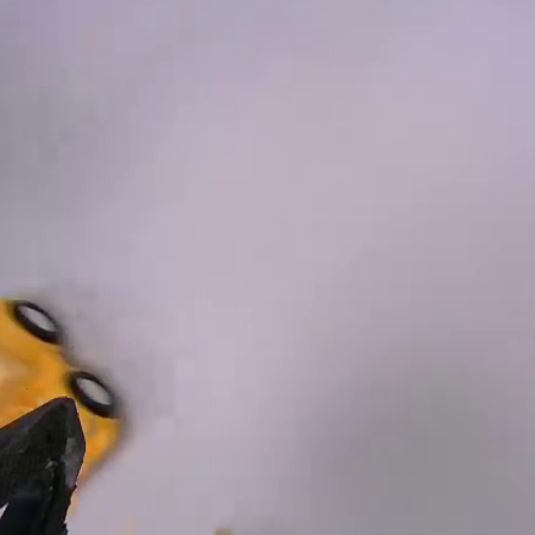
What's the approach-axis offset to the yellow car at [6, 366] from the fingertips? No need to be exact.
It's 9 cm.
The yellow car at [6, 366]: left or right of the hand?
I'm going with left.
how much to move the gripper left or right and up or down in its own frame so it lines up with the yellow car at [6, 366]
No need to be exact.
Move the gripper 13 cm to the left and 6 cm down.
